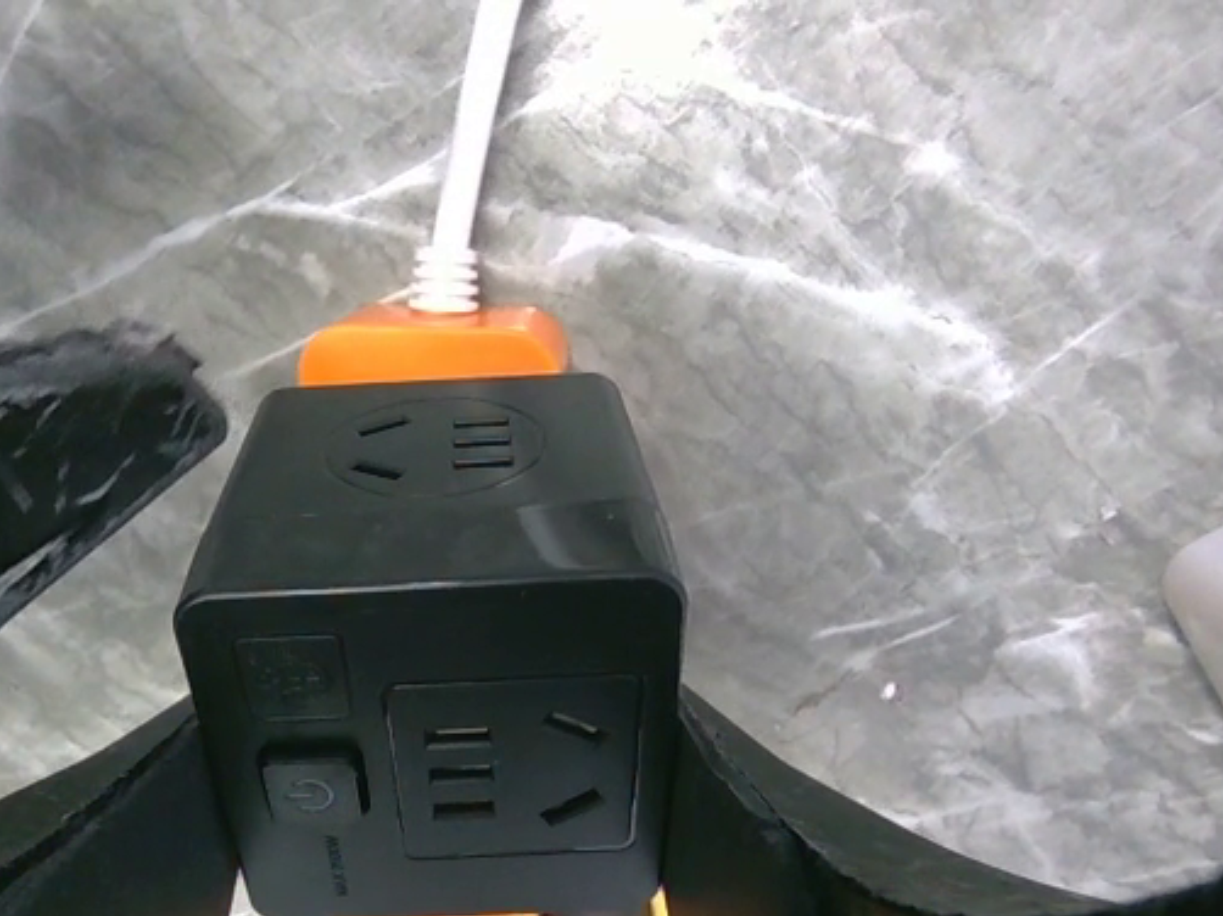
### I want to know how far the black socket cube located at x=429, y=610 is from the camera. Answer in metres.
0.109 metres

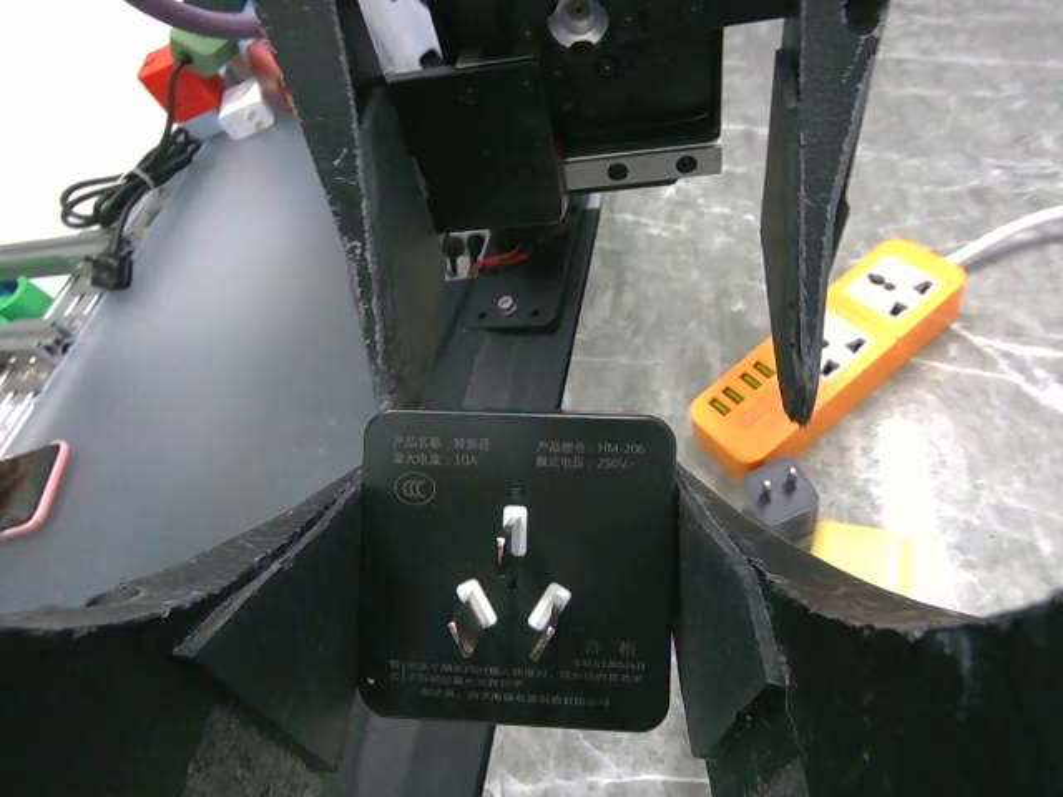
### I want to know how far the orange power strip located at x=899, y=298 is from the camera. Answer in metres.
0.341 metres

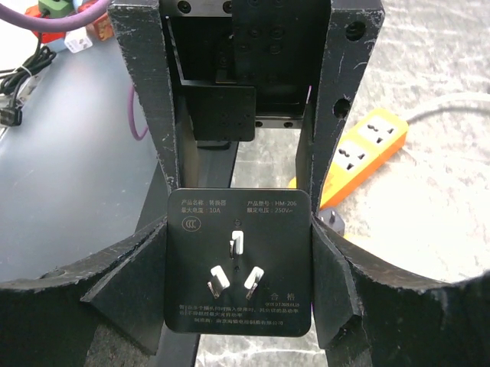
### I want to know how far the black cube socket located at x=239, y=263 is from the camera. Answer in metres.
0.120 metres

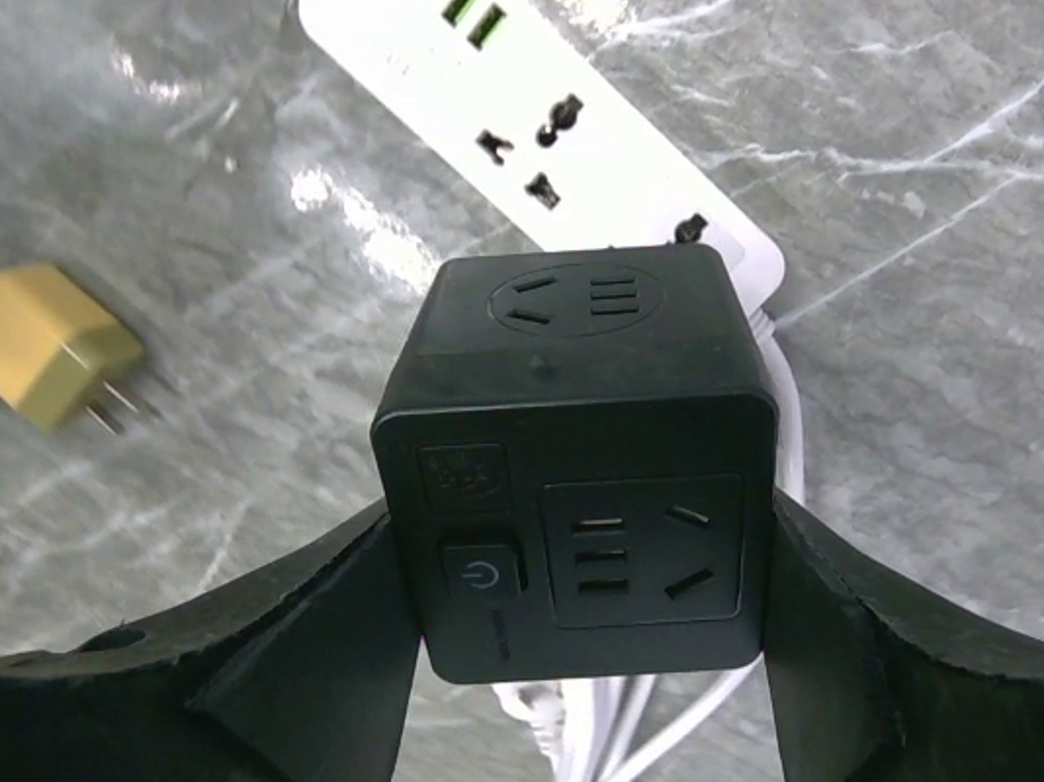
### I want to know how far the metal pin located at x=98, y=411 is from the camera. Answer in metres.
0.295 metres

